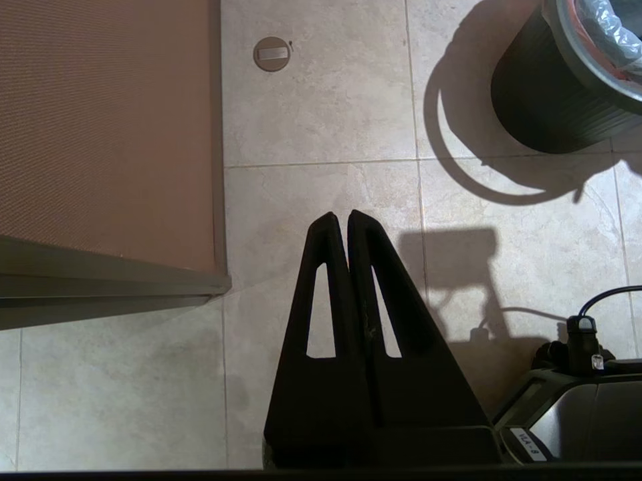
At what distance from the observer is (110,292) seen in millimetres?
303

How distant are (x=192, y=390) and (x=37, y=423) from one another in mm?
232

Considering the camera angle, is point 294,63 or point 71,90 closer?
point 71,90

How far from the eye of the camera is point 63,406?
618 mm

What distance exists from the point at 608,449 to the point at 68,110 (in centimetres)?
50.8

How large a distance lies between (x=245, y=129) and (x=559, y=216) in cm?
50.1

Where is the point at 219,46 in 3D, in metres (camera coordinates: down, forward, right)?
(-0.305, 0.682, -0.161)

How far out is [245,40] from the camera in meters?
0.697

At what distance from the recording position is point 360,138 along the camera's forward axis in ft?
2.245

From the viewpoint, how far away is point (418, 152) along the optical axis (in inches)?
26.99

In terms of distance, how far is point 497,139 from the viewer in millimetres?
694

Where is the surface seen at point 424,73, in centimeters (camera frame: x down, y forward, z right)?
(-26.6, 70.3, 16.2)

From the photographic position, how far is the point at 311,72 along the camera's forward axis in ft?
2.280

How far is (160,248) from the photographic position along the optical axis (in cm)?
39.0

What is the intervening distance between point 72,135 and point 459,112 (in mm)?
586

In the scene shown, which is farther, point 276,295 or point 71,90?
point 276,295

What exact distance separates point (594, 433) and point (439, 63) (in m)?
0.555

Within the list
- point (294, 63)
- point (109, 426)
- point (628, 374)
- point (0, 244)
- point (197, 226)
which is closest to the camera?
point (0, 244)

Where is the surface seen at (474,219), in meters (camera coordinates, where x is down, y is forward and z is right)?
(-0.032, 0.676, 0.231)

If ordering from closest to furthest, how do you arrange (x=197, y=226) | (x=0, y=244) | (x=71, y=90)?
(x=0, y=244) < (x=71, y=90) < (x=197, y=226)

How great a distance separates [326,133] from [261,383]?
0.390 metres

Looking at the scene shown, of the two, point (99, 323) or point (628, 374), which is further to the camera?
point (99, 323)

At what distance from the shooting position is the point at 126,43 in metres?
0.342
